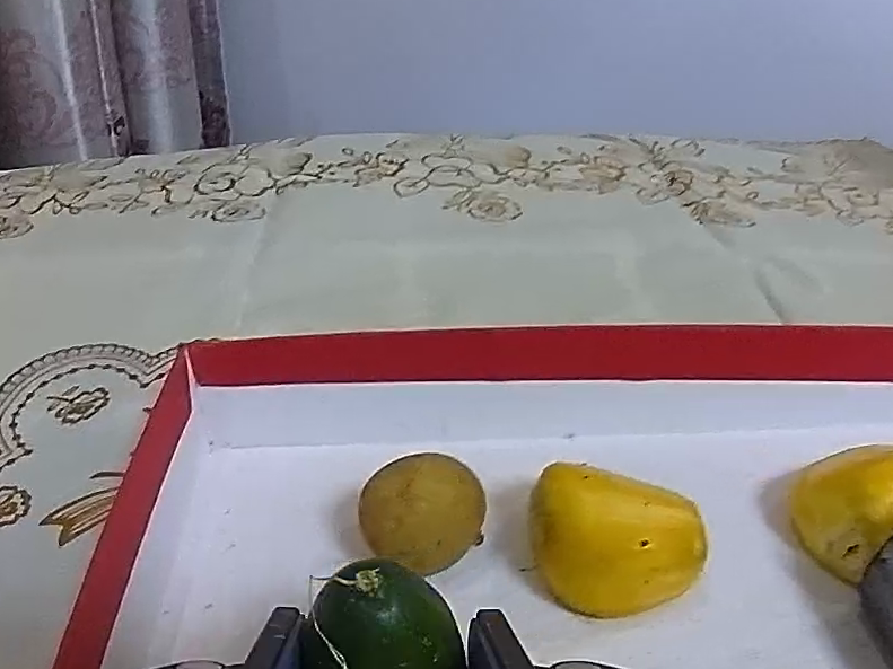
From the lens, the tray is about 22.4 cm away.
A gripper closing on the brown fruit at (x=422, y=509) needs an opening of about 2.8 cm.
